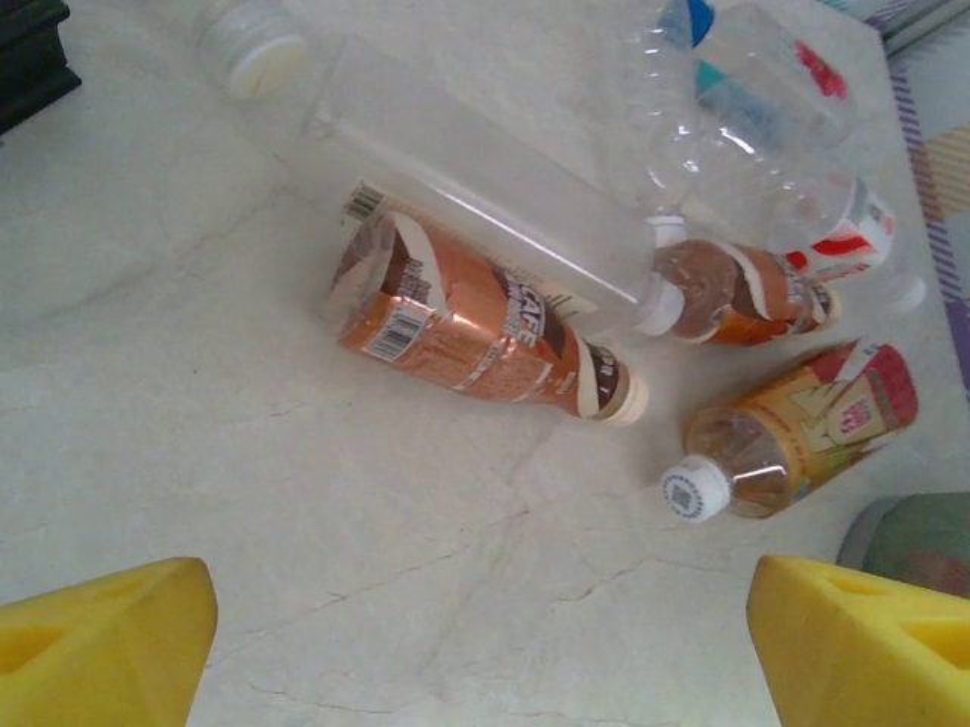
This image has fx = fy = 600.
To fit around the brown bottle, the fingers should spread 5cm.
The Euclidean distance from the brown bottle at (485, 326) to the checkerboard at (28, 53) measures 19cm.
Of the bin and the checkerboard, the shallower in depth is the checkerboard.
